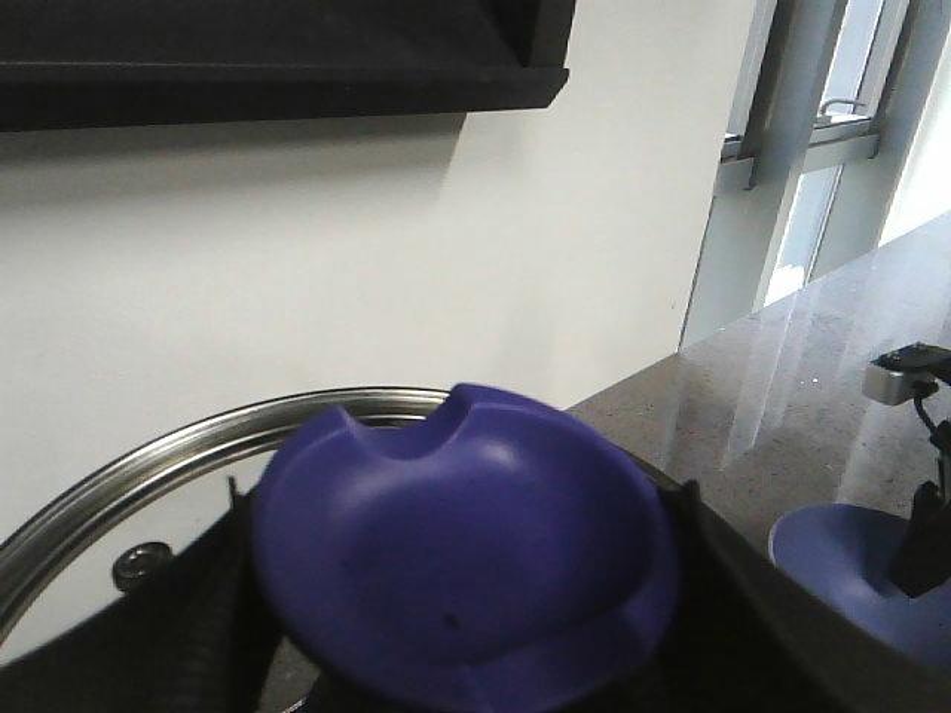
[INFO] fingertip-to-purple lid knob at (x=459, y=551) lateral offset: left 0.2 centimetres
